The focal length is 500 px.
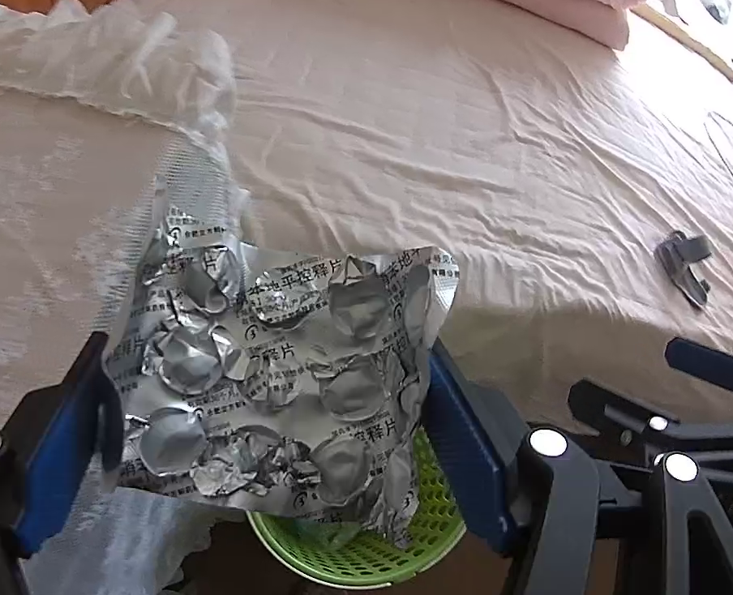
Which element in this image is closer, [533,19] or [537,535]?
[537,535]

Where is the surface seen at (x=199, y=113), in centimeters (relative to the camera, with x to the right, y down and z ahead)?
(-10.7, -12.0, 29.5)

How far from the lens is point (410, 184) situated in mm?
730

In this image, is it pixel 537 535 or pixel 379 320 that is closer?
pixel 537 535

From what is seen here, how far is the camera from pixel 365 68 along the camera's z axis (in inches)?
32.75

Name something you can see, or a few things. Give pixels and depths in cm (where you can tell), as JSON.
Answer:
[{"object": "crumpled silver pill blister sheet", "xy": [280, 377], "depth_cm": 12.0}, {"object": "green mesh bin", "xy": [353, 555]}]

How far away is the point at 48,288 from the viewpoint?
0.731ft

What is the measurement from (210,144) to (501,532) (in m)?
0.300

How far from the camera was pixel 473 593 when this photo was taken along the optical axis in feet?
3.211

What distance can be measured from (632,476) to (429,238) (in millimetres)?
625

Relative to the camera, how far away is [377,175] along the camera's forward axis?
2.365ft

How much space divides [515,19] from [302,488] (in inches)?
49.43

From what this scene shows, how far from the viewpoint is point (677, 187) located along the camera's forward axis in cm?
94.5

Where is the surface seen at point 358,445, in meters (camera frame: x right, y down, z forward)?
(-0.001, 0.036, 0.117)

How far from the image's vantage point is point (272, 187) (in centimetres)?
66.1

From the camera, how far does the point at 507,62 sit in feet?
3.163

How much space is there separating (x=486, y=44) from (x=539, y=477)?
108.7 cm
